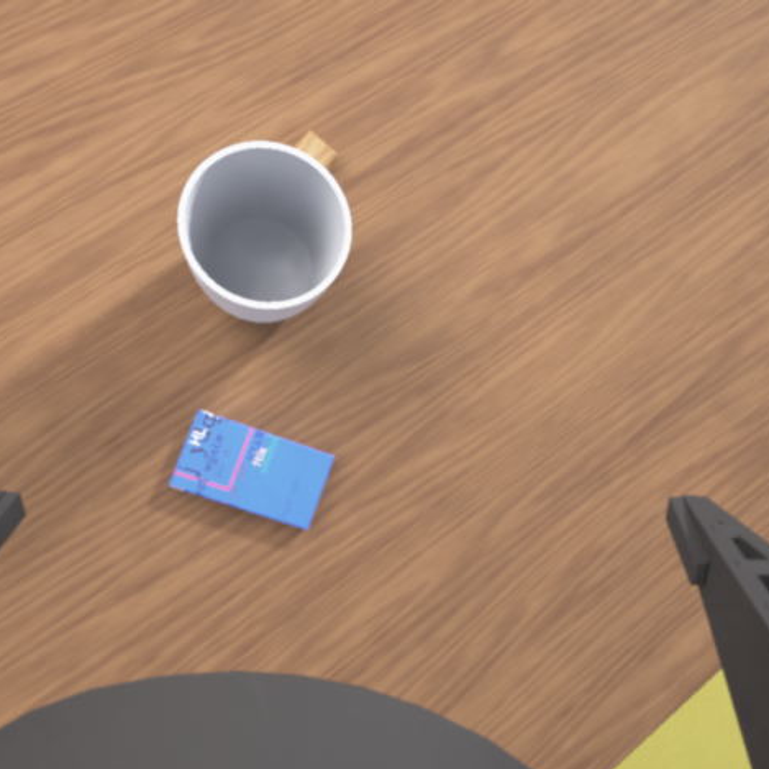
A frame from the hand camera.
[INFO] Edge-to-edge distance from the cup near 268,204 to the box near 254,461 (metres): 0.048
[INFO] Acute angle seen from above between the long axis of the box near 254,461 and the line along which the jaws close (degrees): 19
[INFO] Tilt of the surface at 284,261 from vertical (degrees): 90
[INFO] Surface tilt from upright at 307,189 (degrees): 2
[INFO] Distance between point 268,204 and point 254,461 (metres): 0.123
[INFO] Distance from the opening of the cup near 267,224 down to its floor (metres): 0.085
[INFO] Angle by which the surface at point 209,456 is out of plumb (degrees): 90
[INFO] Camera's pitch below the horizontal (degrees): 79
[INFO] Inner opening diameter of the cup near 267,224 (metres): 0.061
